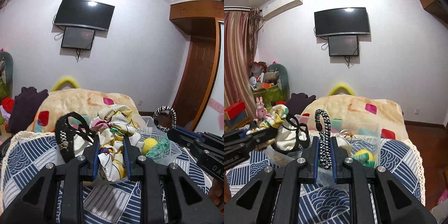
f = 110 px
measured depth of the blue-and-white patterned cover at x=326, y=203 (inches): 5.8
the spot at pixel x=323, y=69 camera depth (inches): 57.8
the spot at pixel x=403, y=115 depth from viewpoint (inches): 58.3
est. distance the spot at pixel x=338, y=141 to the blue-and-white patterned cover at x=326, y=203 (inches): 5.3
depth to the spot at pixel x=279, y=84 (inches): 59.0
